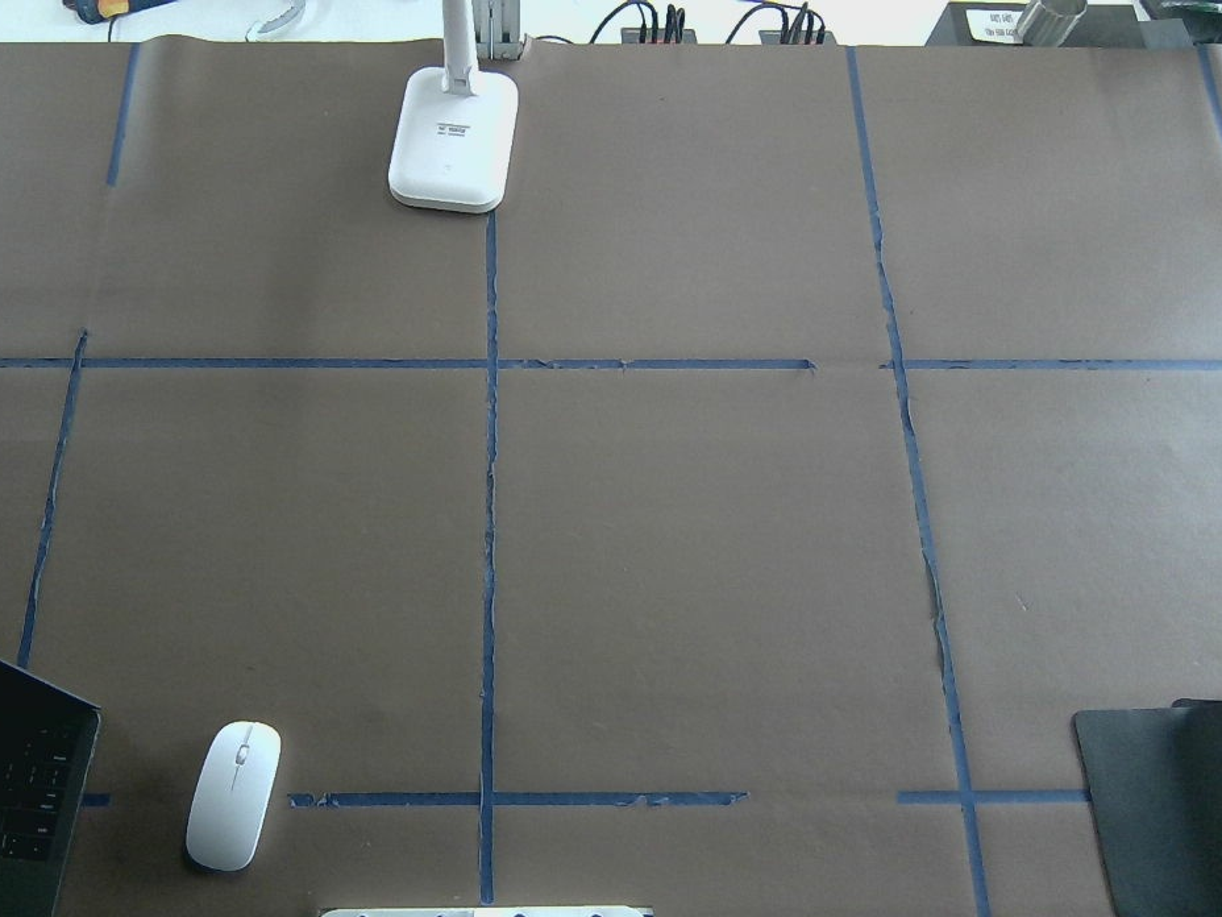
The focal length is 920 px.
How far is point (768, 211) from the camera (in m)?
0.968
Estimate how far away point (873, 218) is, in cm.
97.0
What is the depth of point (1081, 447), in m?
0.870
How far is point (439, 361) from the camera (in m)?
0.897
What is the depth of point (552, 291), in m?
0.935
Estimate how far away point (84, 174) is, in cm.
97.6
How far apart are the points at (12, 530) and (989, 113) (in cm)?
109.0
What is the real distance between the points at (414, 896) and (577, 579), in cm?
29.2
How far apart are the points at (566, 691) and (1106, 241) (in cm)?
73.0
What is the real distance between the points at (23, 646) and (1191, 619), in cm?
102.7
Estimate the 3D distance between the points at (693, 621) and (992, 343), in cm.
41.7
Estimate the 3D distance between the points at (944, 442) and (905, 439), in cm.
4.0
